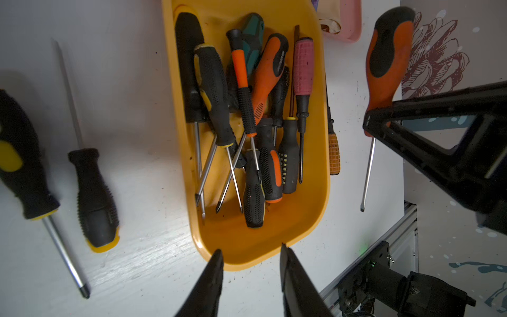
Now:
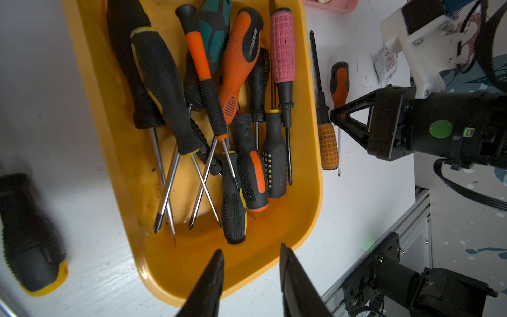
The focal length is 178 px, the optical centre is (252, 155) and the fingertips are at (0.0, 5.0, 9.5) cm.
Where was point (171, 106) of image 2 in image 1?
[219, 105]
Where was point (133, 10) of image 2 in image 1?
[193, 30]
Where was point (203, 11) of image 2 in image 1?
[245, 33]
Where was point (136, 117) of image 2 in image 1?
[187, 112]
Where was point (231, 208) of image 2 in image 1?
[254, 196]
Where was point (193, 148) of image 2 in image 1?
[230, 141]
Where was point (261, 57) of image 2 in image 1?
[284, 74]
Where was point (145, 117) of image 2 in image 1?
[193, 112]
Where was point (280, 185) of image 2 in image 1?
[292, 183]
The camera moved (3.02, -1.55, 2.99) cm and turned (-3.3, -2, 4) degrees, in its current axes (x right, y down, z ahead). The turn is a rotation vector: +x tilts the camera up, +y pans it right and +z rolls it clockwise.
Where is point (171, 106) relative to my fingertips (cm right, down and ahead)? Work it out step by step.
In image 1: (219, 105)
Lens distortion: small
Without the rotation = (219, 105) rotated by (3.3, 2, -4) degrees = (221, 96)
Shift in x = 221 - 171 = 50 px
Pixels from centre = 221 - 252 = -31 px
Depth = (focal length · move right - pixels from centre · move ahead) / shift = (178 · 3.02 - (-31) · 2.99) / 50 = (537.56 - (-92.69)) / 50 = 630.25 / 50 = 12.6 cm
Right of the camera ≈ -5.7 cm
Down from the camera ≈ -3.2 cm
From the fingertips = (right, down, depth) - fingertips = (-5.7, -3.2, 12.6) - (0.0, 5.0, 9.5) = (-5.7, -8.2, 3.1) cm
Between the fingers? no
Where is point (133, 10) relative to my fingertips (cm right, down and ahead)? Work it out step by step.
In image 1: (193, 30)
Lens distortion: small
Without the rotation = (193, 30) rotated by (3.3, 2, -4) degrees = (188, 20)
Shift in x = 188 - 133 = 55 px
Pixels from centre = 188 - 252 = -64 px
Depth = (focal length · move right - pixels from centre · move ahead) / shift = (178 · 3.02 - (-64) · 2.99) / 55 = (537.56 - (-191.36)) / 55 = 728.92 / 55 = 13.3 cm
Right of the camera ≈ -8.9 cm
Down from the camera ≈ -10.2 cm
From the fingertips = (right, down, depth) - fingertips = (-8.9, -10.2, 13.3) - (0.0, 5.0, 9.5) = (-8.9, -15.2, 3.8) cm
Between the fingers? no
